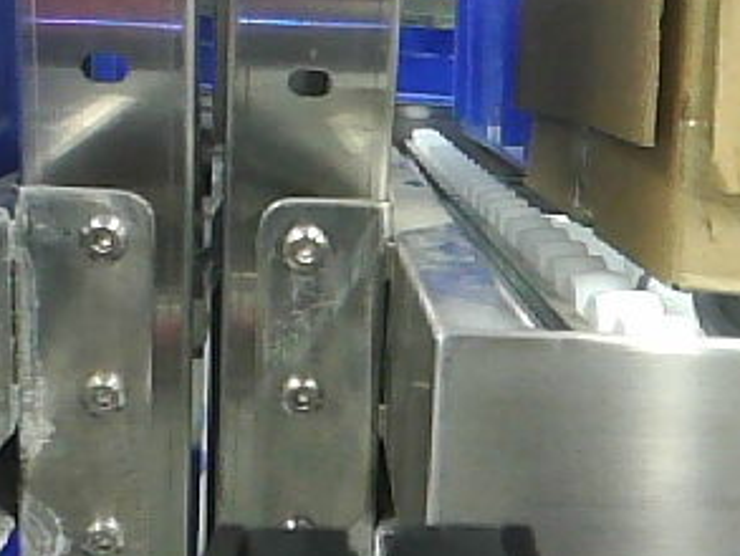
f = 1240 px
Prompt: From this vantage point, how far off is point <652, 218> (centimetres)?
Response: 47.6cm, roughly.

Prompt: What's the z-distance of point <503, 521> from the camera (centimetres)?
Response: It's about 25.2cm away.

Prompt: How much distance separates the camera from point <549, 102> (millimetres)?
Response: About 609mm.

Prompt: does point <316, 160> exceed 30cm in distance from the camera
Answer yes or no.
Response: yes

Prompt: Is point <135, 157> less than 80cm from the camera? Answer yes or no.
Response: yes

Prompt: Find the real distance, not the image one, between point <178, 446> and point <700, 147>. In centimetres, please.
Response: It comes to 21.5cm.

